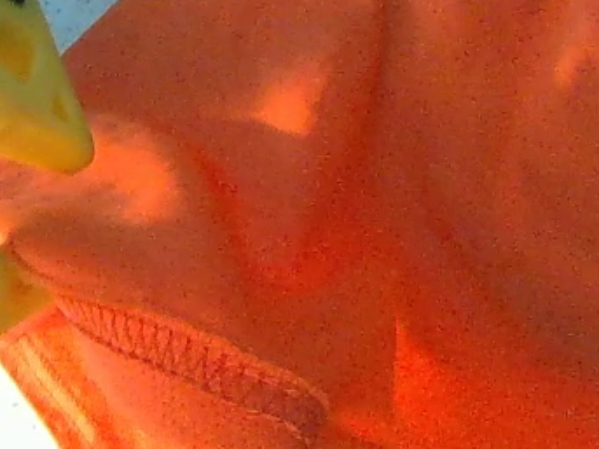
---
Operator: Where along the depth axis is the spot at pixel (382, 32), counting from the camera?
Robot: 301 mm
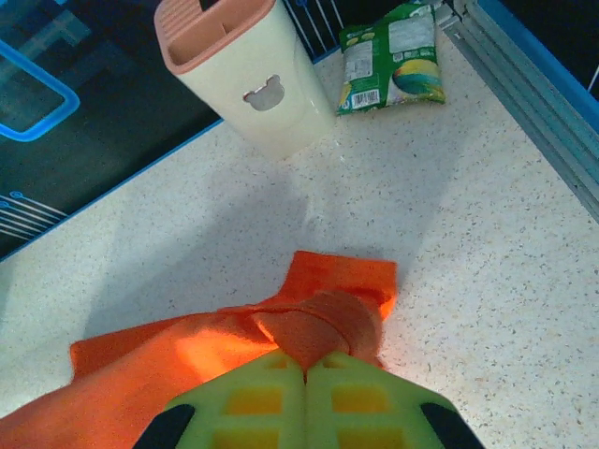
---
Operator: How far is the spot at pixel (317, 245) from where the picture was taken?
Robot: 457 mm
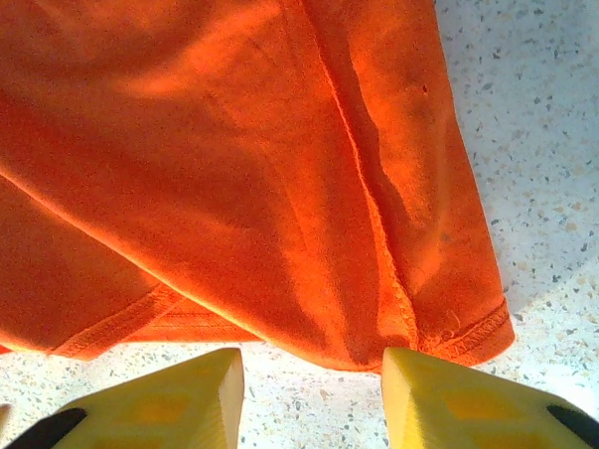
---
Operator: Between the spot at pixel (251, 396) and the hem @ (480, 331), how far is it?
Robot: 127 mm
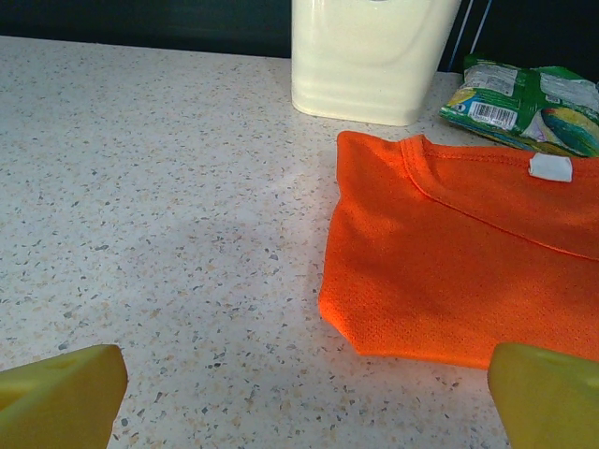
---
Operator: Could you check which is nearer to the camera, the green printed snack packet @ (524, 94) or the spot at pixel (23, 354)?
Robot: the spot at pixel (23, 354)
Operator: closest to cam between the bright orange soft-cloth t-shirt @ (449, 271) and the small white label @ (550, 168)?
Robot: the bright orange soft-cloth t-shirt
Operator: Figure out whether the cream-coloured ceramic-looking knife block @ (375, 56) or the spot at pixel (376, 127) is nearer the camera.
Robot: the cream-coloured ceramic-looking knife block @ (375, 56)
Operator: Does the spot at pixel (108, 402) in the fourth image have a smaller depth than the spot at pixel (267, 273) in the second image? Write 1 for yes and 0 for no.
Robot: 1
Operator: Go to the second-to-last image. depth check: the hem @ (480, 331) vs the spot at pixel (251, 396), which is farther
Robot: the spot at pixel (251, 396)
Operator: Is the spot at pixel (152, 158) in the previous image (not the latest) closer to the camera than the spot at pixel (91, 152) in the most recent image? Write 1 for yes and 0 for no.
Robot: 1
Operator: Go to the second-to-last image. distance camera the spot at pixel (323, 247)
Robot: 177 mm
